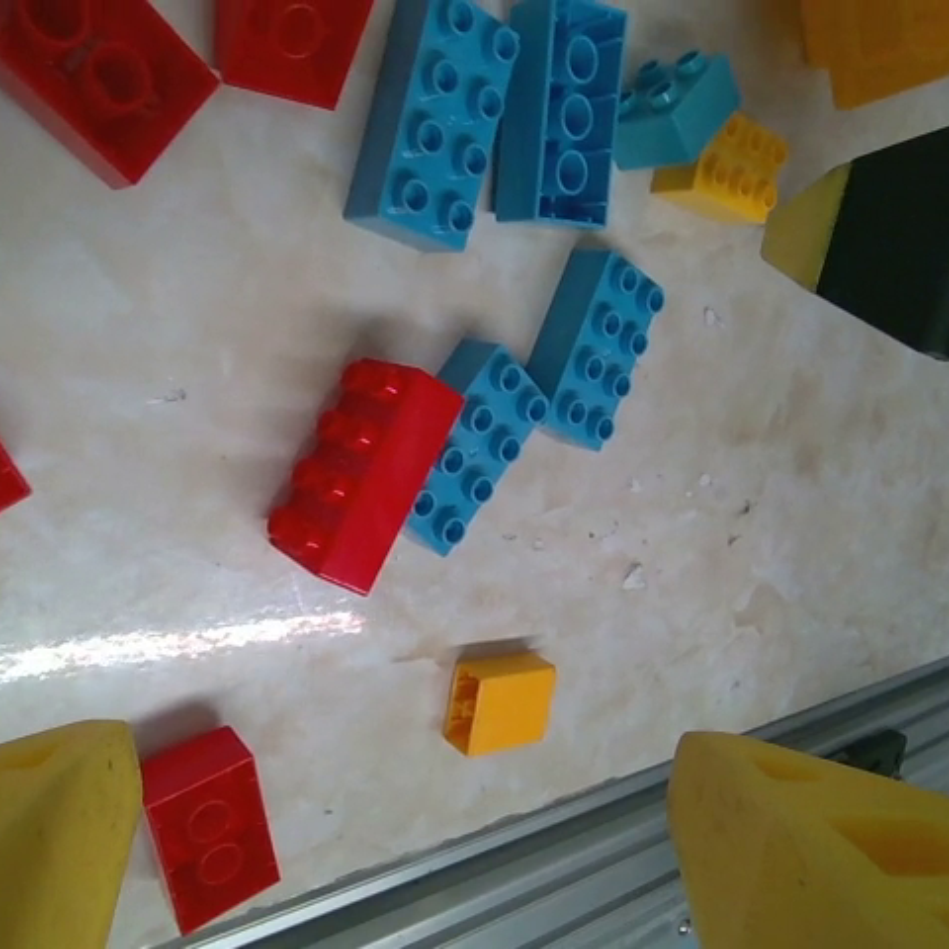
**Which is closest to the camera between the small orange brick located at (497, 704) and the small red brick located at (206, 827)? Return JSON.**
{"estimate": "small red brick"}

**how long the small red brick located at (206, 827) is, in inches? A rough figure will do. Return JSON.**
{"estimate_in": 2}

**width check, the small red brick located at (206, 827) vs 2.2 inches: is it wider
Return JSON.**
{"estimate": false}

